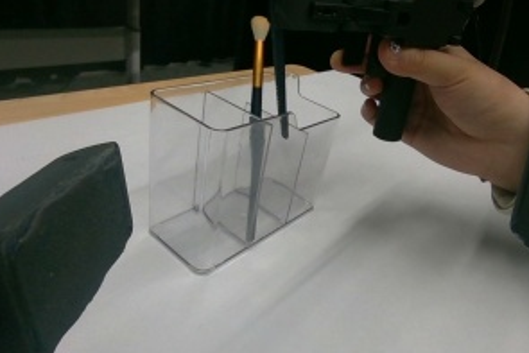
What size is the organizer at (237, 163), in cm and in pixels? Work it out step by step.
True size ≈ 12.5 cm
Opposite edges: (243, 77), (243, 249)
Size in pixels = 249 − 77 = 172 px
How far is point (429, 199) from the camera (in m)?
0.391
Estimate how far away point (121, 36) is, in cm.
178.3
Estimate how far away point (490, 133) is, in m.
0.282
